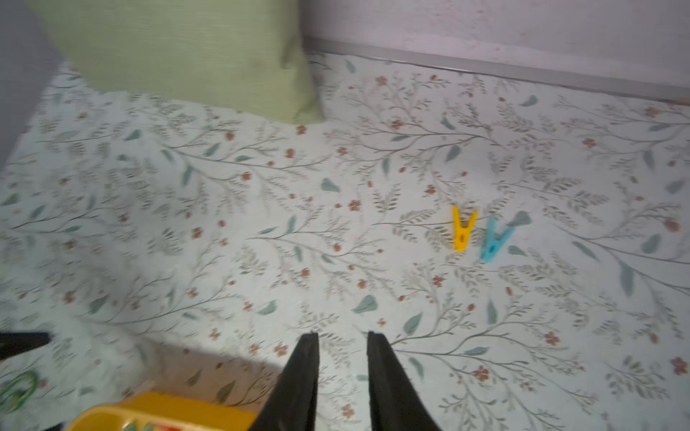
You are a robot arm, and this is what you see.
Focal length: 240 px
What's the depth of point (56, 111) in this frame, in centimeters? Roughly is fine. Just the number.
44
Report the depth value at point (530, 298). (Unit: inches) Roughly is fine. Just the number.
12
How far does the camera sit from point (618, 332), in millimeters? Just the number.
278
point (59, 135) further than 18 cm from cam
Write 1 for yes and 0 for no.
1
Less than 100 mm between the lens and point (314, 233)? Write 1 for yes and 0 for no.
0
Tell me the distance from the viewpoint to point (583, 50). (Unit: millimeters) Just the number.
352
